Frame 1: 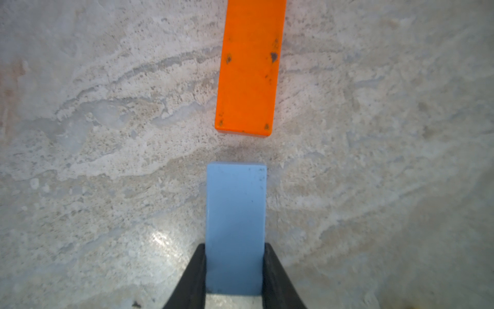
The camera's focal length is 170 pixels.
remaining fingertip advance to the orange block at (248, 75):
3.0 centimeters
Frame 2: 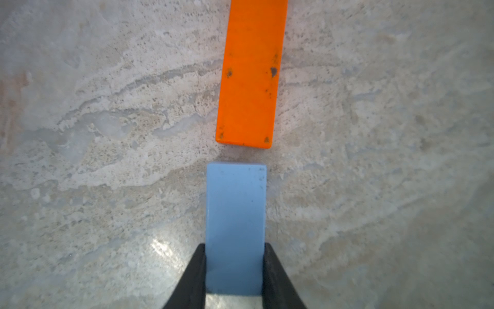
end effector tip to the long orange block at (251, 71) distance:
9.0 centimeters
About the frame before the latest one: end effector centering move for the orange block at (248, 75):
right: 0.5 centimeters, up: 8.2 centimeters
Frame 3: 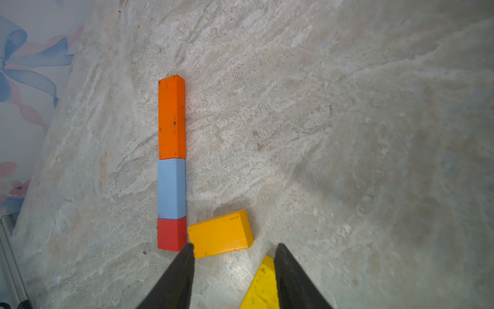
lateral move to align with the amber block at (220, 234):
left: 1.5 centimeters
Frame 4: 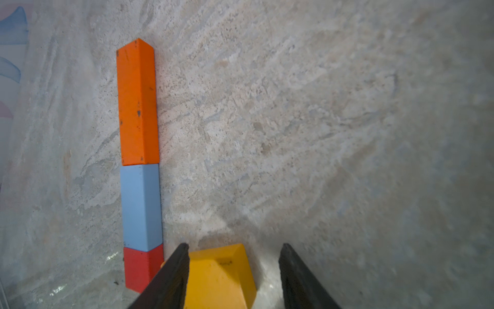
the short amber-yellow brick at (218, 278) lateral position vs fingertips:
left: 1.0 centimeters
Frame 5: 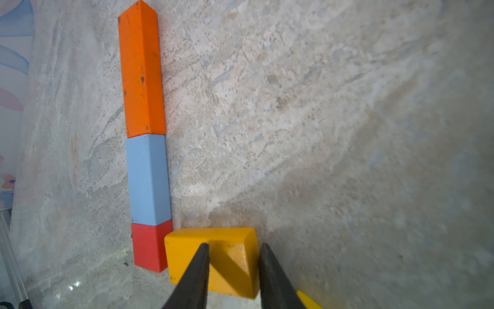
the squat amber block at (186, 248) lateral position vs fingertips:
left: 3.0 centimeters
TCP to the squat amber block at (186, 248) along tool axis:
0.6 centimeters
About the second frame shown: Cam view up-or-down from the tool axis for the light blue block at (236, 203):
up
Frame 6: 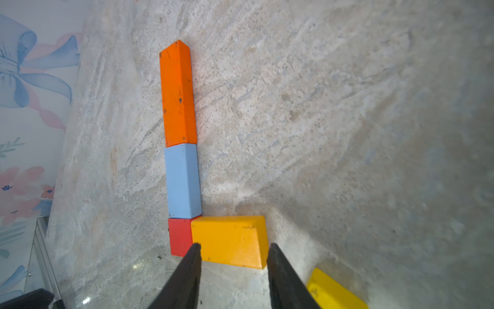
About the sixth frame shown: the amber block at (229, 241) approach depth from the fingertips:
2.2 centimeters
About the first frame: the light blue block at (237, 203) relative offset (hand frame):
left: 0.0 centimeters, up: 3.0 centimeters, forward: 0.3 centimeters
